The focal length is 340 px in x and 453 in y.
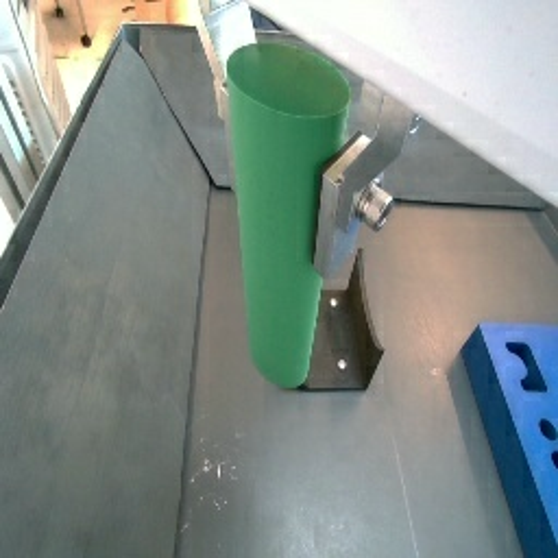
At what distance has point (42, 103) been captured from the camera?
772 mm

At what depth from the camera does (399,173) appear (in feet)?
2.048

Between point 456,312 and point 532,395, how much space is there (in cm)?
13.6

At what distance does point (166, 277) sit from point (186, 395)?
0.392 ft

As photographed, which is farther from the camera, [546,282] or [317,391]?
[546,282]

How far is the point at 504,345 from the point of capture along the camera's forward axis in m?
0.425

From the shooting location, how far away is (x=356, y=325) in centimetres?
45.9

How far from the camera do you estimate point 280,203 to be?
0.125 m

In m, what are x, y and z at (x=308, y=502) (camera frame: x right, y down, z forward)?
(0.039, 0.183, 0.368)

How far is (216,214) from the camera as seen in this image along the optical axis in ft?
1.891

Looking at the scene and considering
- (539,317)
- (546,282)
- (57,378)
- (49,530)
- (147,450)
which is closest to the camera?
(49,530)

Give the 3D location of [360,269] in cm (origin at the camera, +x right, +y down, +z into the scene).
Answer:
(11.8, -1.0, 45.7)

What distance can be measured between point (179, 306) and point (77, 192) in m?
0.156

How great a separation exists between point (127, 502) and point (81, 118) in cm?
36.2

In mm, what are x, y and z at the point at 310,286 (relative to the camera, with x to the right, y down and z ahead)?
(17, 3, 157)

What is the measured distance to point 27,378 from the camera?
285 millimetres

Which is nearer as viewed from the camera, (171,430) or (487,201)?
(171,430)

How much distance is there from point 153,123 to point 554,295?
0.677 m

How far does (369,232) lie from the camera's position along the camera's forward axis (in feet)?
1.916

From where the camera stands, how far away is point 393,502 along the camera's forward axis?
1.224 feet

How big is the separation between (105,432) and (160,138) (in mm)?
357

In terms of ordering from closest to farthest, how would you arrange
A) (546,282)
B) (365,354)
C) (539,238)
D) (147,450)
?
(147,450) → (365,354) → (546,282) → (539,238)
